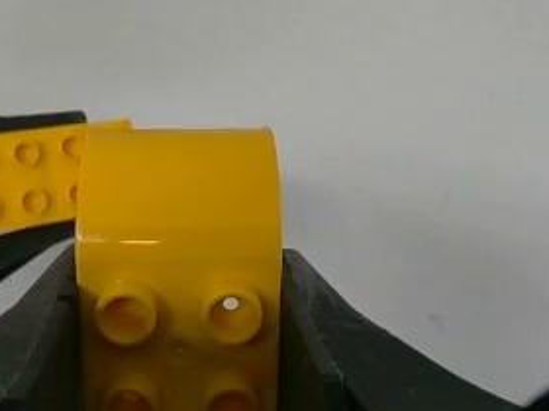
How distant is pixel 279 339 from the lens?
4.82 inches

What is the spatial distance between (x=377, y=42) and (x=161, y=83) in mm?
163

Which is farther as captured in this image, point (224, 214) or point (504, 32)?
point (504, 32)

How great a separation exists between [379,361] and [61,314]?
0.142 feet

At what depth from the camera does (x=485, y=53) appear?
1.408 feet

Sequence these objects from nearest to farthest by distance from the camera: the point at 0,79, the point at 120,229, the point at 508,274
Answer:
the point at 120,229 → the point at 508,274 → the point at 0,79

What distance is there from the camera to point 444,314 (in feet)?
1.400

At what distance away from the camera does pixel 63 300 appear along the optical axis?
111 millimetres

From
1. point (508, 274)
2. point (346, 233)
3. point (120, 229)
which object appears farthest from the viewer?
point (346, 233)

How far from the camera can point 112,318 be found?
119 millimetres

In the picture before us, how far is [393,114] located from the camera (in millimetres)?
452

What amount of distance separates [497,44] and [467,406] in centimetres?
37.9

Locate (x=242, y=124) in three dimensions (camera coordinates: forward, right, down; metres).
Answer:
(0.503, -0.022, -0.053)

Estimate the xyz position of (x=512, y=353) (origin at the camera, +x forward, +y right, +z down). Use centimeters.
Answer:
(40.8, 11.8, 7.4)

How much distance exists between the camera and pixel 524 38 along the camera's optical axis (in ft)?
1.375

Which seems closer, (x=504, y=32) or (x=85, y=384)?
(x=85, y=384)

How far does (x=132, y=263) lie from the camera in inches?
4.62

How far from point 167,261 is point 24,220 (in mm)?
142

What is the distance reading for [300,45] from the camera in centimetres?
48.7

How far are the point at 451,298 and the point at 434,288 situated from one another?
1.1 cm

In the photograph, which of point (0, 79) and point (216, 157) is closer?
point (216, 157)

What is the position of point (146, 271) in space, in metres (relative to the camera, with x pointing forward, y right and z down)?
(0.118, -0.020, 0.010)

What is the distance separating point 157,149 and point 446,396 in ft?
0.206
